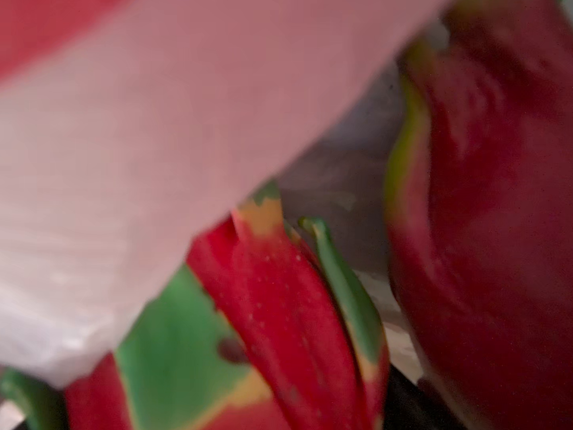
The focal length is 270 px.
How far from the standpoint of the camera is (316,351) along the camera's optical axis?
2.78 inches

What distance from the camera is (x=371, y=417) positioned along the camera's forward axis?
2.82 inches

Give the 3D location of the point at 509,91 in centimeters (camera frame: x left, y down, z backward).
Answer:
(-4.9, -2.6, -6.9)

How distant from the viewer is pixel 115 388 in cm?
6.1

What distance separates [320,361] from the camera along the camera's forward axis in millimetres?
71

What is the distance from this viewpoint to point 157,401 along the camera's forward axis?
6.0 centimetres

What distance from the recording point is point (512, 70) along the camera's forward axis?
0.068 metres

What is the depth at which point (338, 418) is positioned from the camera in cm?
6.8

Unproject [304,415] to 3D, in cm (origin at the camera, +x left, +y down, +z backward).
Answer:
(-0.4, 4.5, -6.6)

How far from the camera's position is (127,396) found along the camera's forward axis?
0.197ft

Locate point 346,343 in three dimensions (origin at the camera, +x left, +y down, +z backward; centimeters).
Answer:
(-1.5, 3.1, -7.3)

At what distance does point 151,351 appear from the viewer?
0.064 m
